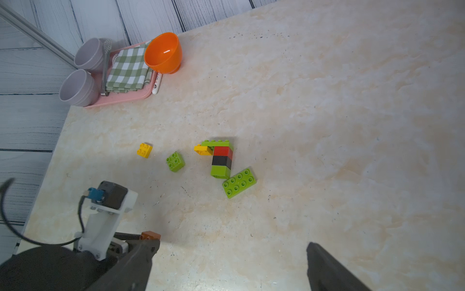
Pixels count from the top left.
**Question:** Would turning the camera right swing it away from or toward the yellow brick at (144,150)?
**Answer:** away from

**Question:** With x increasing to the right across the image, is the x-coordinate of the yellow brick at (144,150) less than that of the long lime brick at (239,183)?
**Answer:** yes

